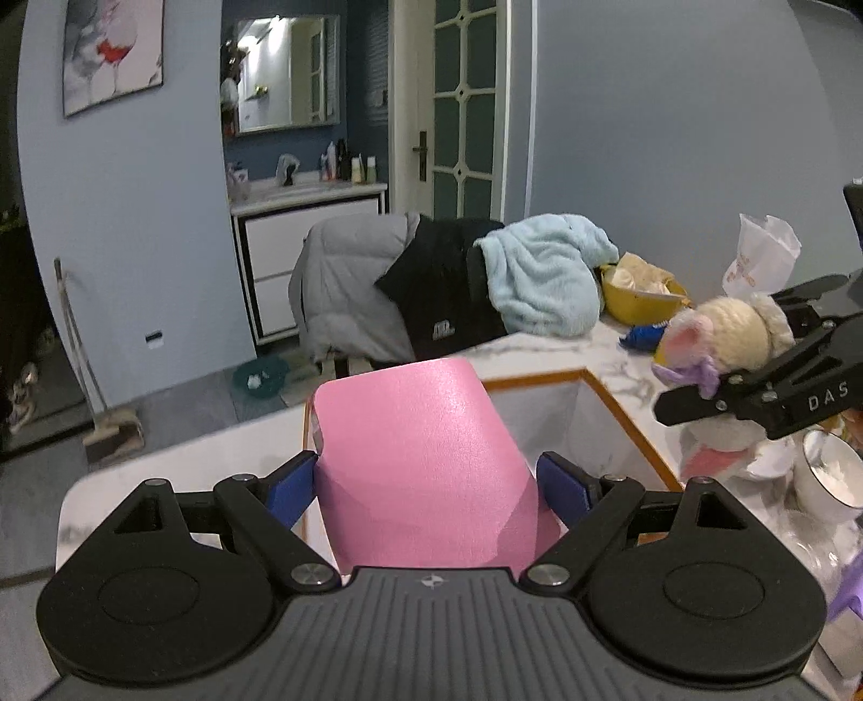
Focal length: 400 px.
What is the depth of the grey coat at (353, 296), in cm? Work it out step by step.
True size ~ 34.2 cm
Edge pixels: (353, 356), (354, 215)
Size in the image = sqrt((354 - 353)**2 + (356 - 215)**2) = 141 px
Depth = focal length * true size / size in the image = 400 * 34.2 / 141 = 97.0 cm
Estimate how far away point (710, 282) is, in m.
0.75
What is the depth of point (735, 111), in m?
0.54
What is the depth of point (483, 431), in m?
0.14
